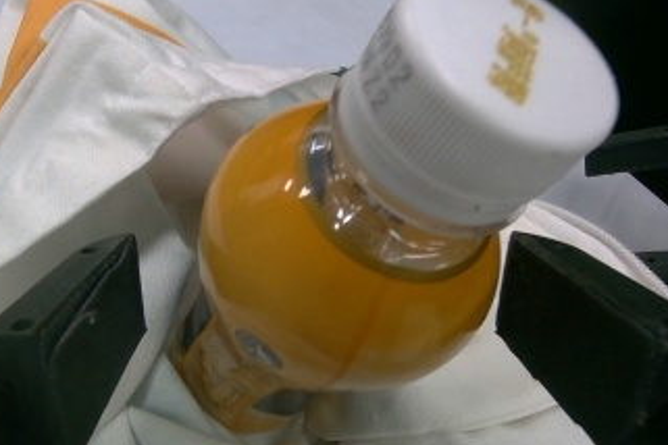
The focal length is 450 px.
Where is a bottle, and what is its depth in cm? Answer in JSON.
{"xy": [369, 188], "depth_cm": 6.0}
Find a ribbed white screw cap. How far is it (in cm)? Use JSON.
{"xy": [477, 94], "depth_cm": 4.5}
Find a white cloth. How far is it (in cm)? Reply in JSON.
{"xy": [107, 140], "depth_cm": 12.0}
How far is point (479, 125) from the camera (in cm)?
4.6
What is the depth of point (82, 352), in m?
0.070
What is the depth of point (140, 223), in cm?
14.1
